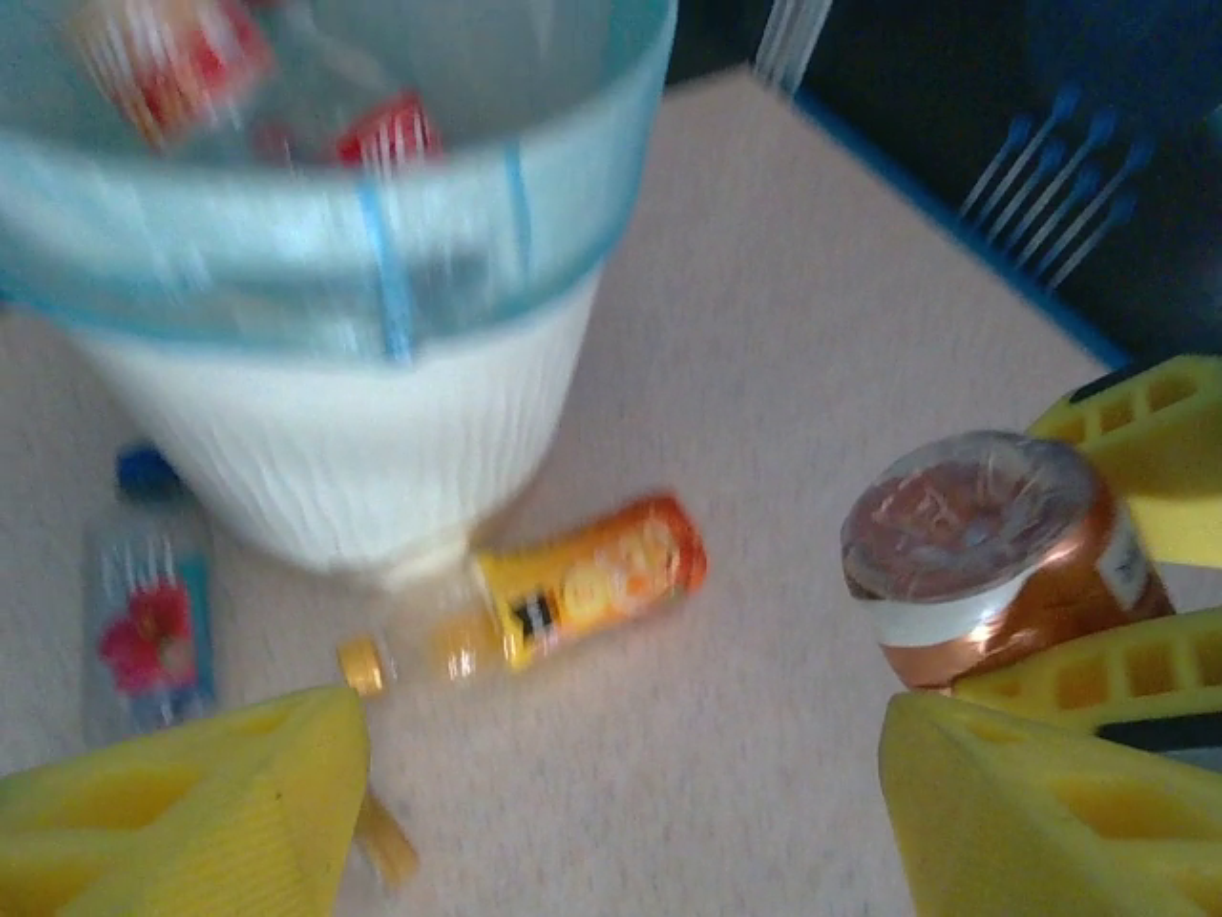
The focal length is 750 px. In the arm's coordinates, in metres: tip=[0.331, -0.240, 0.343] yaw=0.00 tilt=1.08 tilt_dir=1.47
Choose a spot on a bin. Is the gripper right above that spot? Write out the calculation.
Bin: pixel (344, 384)
Going straight down, the gripper lands at: (498, 896)
Offset right in the image ≈ -0.072 m
Offset up in the image ≈ 0.126 m
Image right, in the arm's axes = (cos(yaw), sin(yaw)) = (cos(0.00), sin(0.00)) = (1.000, 0.000)
Image up, in the arm's axes = (-sin(yaw), cos(yaw)) = (0.000, 1.000)
Move = offset right · image right + offset up · image up = -0.072 · (1.000, 0.000) + 0.126 · (0.000, 1.000) = (-0.072, 0.126) m
Goal = tip + move = (0.331, -0.240) + (-0.072, 0.126) = (0.259, -0.114) m
Distance to move = √((-0.072)² + 0.126²) = 0.145 m
Lined up (within 0.02 m)? 0.145 ≥ 0.02, so no
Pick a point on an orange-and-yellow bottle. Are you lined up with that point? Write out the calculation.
Orange-and-yellow bottle: pixel (571, 585)
Going straight down, the gripper lands at: (498, 896)
Offset right in the image ≈ 0.022 m
Offset up in the image ≈ 0.140 m
Image right, in the arm's axes = (cos(yaw), sin(yaw)) = (cos(0.00), sin(0.00)) = (1.000, 0.000)
Image up, in the arm's axes = (-sin(yaw), cos(yaw)) = (0.000, 1.000)
Move = offset right · image right + offset up · image up = 0.022 · (1.000, 0.000) + 0.140 · (0.000, 1.000) = (0.022, 0.140) m
Goal = tip + move = (0.331, -0.240) + (0.022, 0.140) = (0.353, -0.100) m
Distance to move = √(0.022² + 0.140²) = 0.142 m
Lined up (within 0.02 m)? 0.142 ≥ 0.02, so no
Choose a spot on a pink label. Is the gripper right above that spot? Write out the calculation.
Pink label: pixel (149, 612)
Going straight down, the gripper lands at: (498, 896)
Offset right in the image ≈ -0.179 m
Offset up in the image ≈ 0.109 m
Image right, in the arm's axes = (cos(yaw), sin(yaw)) = (cos(0.00), sin(0.00)) = (1.000, 0.000)
Image up, in the arm's axes = (-sin(yaw), cos(yaw)) = (0.000, 1.000)
Move = offset right · image right + offset up · image up = -0.179 · (1.000, 0.000) + 0.109 · (0.000, 1.000) = (-0.179, 0.109) m
Goal = tip + move = (0.331, -0.240) + (-0.179, 0.109) = (0.152, -0.131) m
Distance to move = √((-0.179)² + 0.109²) = 0.210 m
Lined up (within 0.02 m)? 0.210 ≥ 0.02, so no
